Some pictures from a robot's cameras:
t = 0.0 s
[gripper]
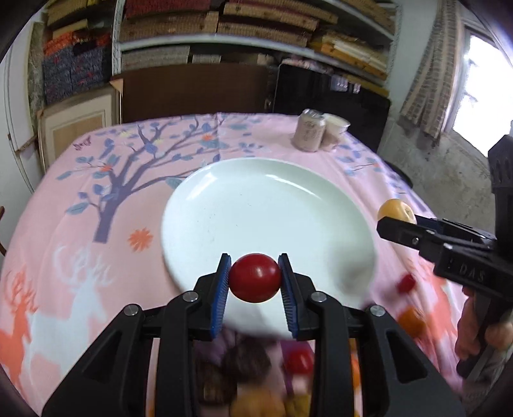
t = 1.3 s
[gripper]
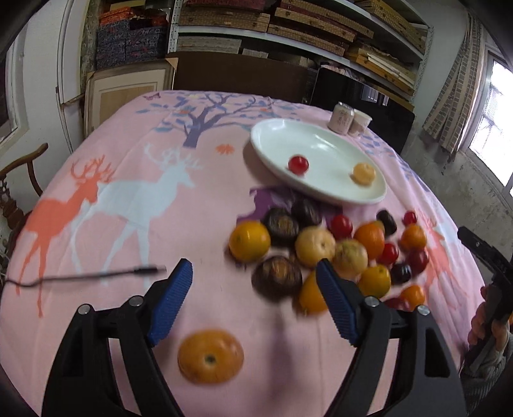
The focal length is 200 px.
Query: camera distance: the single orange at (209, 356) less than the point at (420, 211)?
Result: Yes
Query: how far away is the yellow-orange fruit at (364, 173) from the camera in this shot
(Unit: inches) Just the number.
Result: 12
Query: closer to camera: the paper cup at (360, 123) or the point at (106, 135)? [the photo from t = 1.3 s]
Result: point at (106, 135)
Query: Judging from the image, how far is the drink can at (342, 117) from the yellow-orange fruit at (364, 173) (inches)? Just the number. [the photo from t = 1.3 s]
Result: 11
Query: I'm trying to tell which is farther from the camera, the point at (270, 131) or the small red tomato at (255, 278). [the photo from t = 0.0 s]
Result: point at (270, 131)
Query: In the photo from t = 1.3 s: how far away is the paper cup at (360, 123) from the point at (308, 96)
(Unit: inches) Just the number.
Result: 31
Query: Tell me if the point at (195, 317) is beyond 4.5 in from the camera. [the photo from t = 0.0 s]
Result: No
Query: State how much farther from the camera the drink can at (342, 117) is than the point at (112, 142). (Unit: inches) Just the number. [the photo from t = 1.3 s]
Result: 9
